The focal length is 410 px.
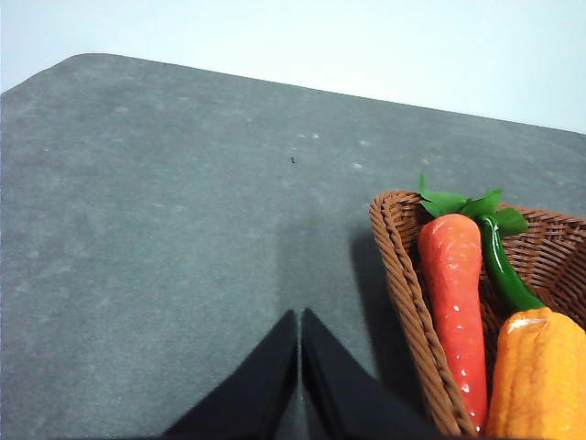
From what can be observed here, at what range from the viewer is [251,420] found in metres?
0.071

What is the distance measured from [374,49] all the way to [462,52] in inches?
5.77

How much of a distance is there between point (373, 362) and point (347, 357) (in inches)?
7.23

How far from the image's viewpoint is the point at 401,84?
0.727 meters

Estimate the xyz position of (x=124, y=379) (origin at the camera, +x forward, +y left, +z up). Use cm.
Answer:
(22.7, 9.7, -8.7)

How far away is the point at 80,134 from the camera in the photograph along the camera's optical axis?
44.5 centimetres

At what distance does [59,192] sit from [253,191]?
166mm

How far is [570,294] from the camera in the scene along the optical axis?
32.5 centimetres

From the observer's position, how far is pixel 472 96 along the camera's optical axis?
74.0 cm

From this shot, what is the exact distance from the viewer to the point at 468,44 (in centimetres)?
68.7

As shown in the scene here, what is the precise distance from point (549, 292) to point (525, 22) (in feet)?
1.709

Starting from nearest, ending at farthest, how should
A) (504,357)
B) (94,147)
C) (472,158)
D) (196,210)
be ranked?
(504,357) < (196,210) < (94,147) < (472,158)

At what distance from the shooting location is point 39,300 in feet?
0.855

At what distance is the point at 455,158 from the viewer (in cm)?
57.4

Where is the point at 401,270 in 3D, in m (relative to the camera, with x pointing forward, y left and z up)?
(0.240, -0.056, -0.030)

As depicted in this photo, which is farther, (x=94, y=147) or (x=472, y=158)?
(x=472, y=158)

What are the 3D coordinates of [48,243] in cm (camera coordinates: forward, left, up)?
(30.3, 18.5, -1.7)

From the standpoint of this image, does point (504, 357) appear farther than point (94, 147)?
No

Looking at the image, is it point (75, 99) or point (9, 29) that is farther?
point (9, 29)

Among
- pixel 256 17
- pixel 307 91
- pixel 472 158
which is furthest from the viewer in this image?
pixel 307 91

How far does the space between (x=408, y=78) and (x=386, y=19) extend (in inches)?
4.13

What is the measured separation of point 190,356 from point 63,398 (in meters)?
0.066

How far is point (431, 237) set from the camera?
0.284m
